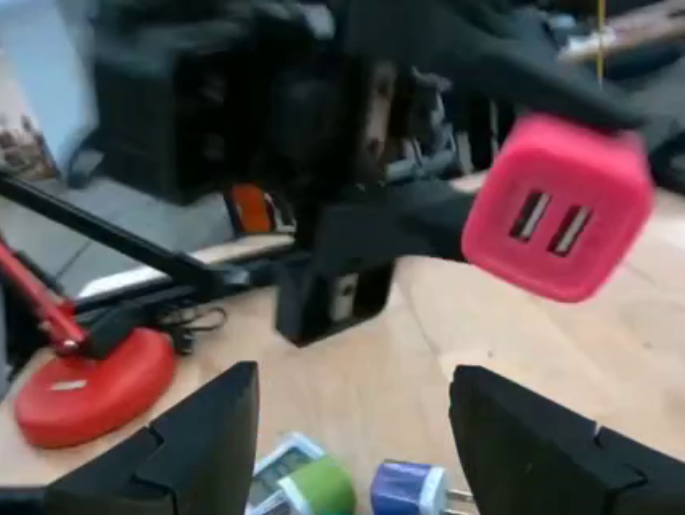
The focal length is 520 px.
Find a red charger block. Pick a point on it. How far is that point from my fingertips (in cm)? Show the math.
Where the fingertips would meet: at (353, 384), depth: about 10.9 cm
Red charger block: at (563, 203), depth: about 10.9 cm
Ahead = object depth - fingertip depth = 10.9 - 10.9 = 0.0 cm
Right of the fingertips: about 4.4 cm
Down from the fingertips: about -3.8 cm
Total distance = sqrt(ahead^2 + right^2 + down^2) = sqrt(0.0^2 + 4.4^2 + (-3.8)^2) = 5.8 cm
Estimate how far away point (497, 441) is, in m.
0.084
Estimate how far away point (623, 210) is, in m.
0.104
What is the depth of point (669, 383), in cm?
31.5
